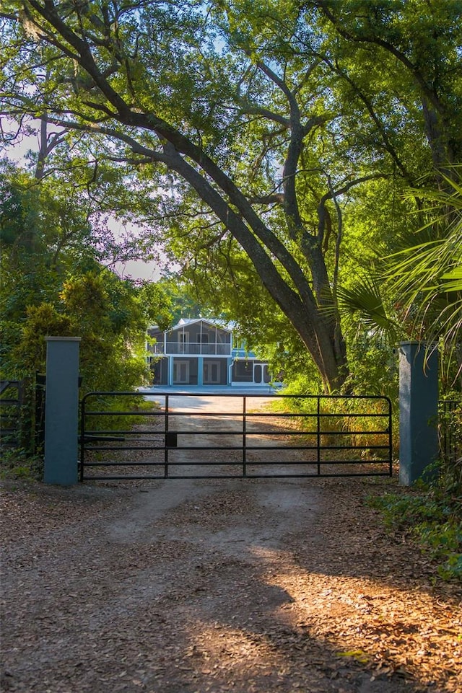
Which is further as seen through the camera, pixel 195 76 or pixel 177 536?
pixel 195 76

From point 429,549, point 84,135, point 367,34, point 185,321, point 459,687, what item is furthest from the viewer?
point 185,321

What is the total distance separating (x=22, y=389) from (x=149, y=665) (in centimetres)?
641

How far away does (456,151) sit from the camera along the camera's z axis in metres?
9.71

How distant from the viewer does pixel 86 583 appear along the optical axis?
4.41 m

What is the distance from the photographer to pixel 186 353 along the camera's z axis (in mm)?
43250

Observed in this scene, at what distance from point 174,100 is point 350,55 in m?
3.30

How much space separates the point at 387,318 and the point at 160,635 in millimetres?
6082

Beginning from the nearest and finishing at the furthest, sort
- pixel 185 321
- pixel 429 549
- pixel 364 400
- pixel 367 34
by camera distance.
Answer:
pixel 429 549, pixel 367 34, pixel 364 400, pixel 185 321

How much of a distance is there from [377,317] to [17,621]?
6.07 m

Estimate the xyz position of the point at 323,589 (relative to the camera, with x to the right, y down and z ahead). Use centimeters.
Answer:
(68, 177, 424)

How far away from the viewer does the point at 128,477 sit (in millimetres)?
8125

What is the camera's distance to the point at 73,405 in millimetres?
7758

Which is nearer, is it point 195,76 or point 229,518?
point 229,518

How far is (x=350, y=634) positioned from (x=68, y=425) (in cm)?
519

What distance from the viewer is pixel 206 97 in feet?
35.4

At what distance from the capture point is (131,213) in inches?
632

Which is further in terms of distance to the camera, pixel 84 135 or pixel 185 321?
pixel 185 321

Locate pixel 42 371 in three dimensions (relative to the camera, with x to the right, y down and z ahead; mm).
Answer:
(-2962, 398, 9172)

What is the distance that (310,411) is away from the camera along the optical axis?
1605cm

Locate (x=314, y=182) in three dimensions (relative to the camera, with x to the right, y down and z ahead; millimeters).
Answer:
(2280, -4500, 15922)

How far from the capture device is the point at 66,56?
1173 cm

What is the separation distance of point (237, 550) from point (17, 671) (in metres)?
2.53
